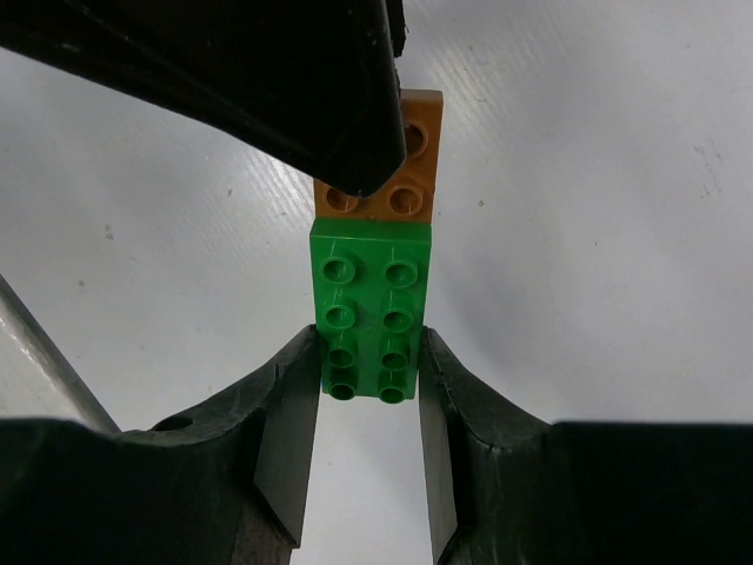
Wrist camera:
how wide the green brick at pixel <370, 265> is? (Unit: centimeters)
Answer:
3 cm
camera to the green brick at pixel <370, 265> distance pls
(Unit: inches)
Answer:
5 in
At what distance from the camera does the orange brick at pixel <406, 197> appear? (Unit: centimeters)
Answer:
12 cm
